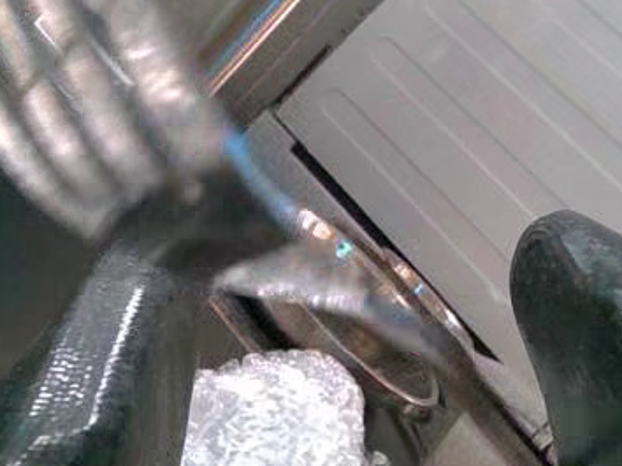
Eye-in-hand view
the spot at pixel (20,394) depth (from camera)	6.2 centimetres
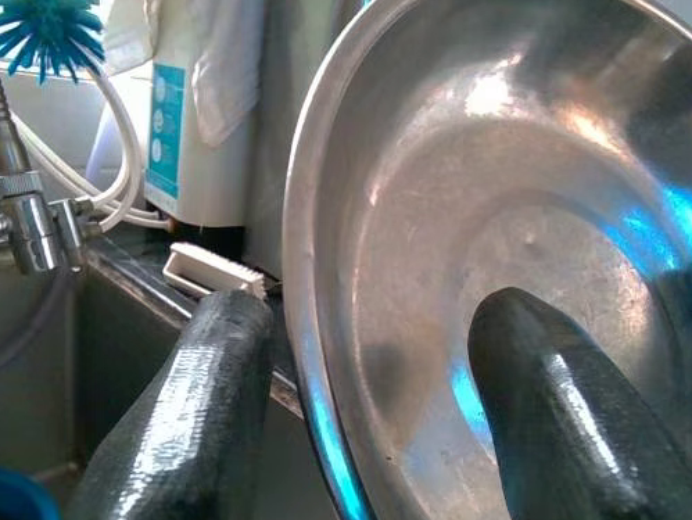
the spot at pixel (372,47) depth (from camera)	11.4 centimetres
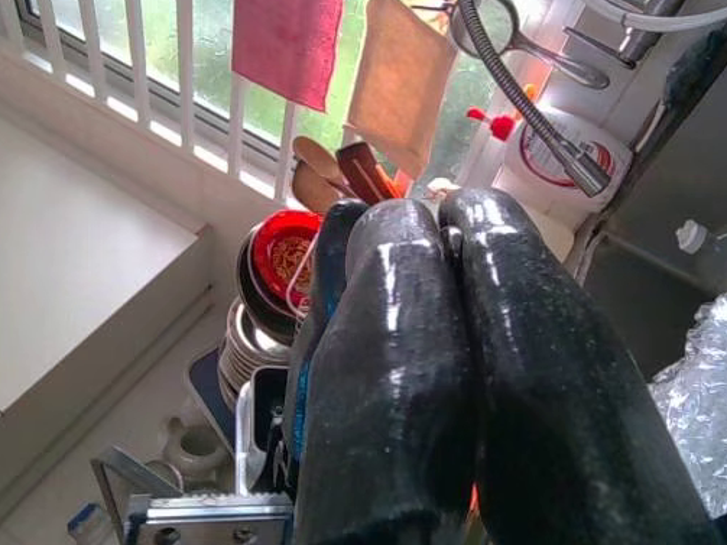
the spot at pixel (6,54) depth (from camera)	100.0 centimetres
